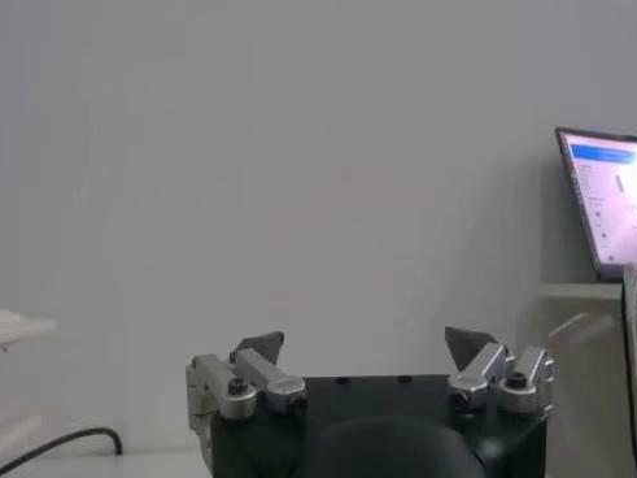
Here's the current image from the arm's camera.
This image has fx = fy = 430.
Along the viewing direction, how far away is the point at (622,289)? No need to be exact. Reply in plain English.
It's about 45 cm away.
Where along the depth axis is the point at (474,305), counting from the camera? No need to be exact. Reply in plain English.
It's 65 cm away.
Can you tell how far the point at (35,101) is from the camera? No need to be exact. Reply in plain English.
Somewhere near 57 cm.
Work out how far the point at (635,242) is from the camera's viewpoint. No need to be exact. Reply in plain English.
Roughly 60 cm from the viewpoint.
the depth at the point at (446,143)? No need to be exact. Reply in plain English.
Somewhere near 66 cm.
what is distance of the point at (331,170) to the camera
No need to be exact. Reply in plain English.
Somewhere near 63 cm.
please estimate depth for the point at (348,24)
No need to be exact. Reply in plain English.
Approximately 65 cm.
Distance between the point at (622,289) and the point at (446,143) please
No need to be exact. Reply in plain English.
That's roughly 33 cm.
